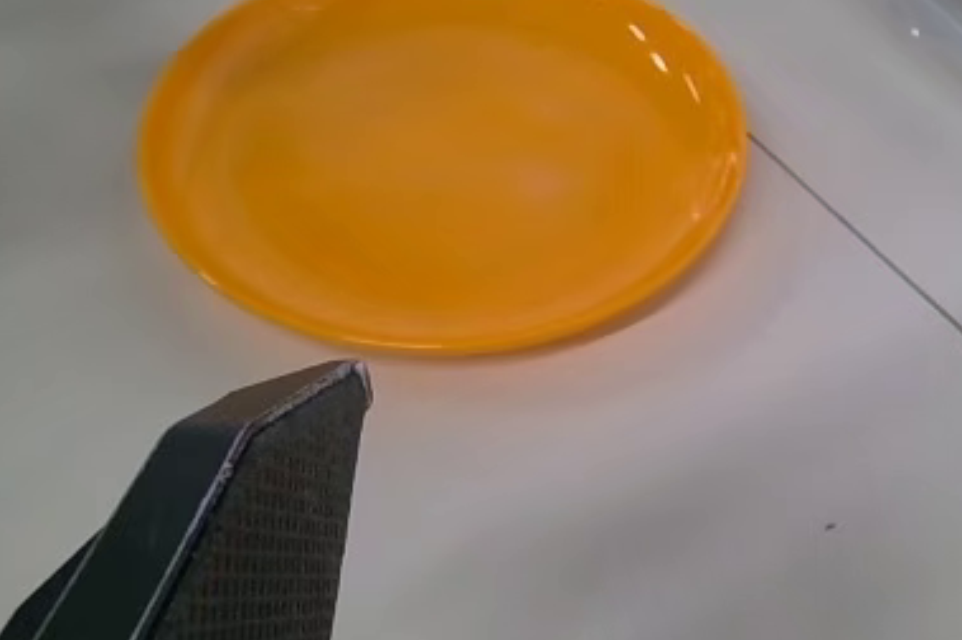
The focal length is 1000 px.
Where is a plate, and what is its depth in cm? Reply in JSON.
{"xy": [559, 143], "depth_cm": 34.8}
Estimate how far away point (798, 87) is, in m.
0.38
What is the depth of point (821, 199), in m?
0.34
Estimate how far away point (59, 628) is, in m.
0.06
